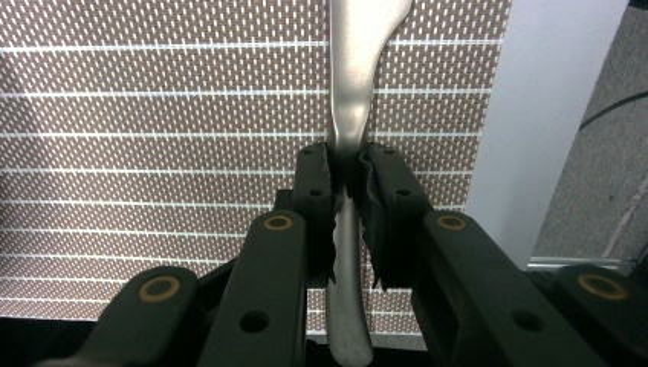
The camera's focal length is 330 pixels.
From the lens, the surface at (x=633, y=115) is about 63.6 centimetres away.
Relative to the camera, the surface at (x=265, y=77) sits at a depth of 9.2 centimetres.
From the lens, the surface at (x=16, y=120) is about 10.2 centimetres away.
